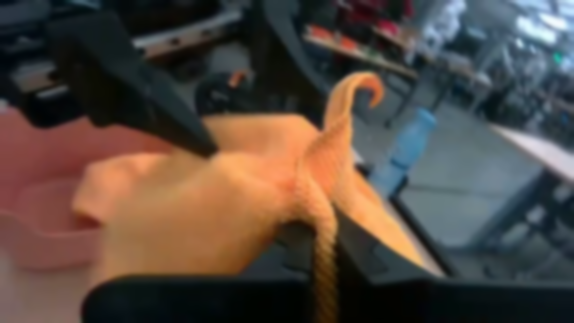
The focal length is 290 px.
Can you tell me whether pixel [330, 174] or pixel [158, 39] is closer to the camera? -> Pixel [330, 174].
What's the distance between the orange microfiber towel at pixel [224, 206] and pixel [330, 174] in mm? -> About 37 millimeters.
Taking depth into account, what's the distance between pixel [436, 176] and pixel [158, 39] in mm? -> About 3250 millimeters.
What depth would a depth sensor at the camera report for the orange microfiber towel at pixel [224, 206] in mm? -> About 98 millimeters.
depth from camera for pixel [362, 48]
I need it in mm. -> About 3262 millimeters.
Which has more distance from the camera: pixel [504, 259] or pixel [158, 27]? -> Pixel [504, 259].
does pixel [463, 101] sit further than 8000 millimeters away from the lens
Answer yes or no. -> No.
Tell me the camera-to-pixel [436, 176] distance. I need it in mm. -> About 2981 millimeters.
